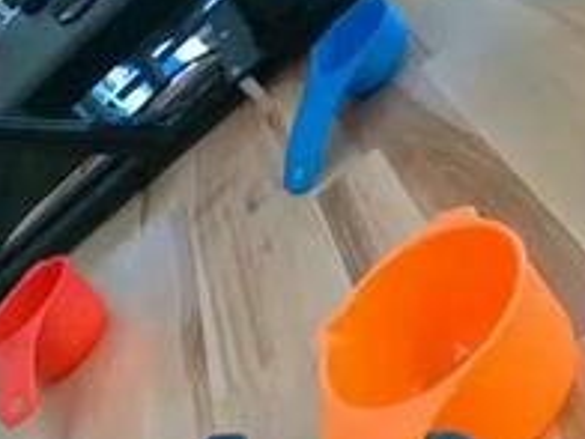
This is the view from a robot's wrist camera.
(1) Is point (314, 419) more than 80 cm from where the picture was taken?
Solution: No
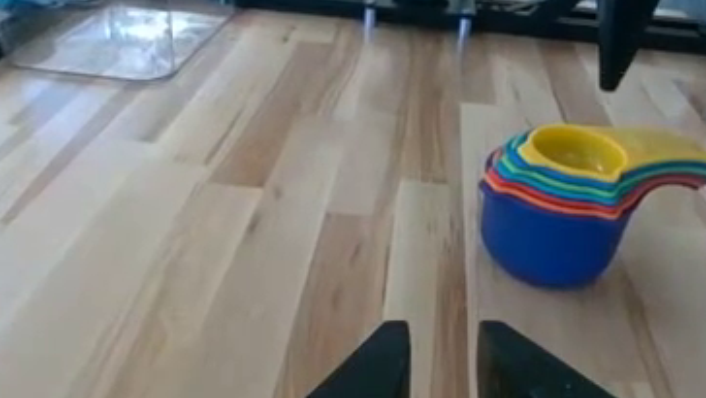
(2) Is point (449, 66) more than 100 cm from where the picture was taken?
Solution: No
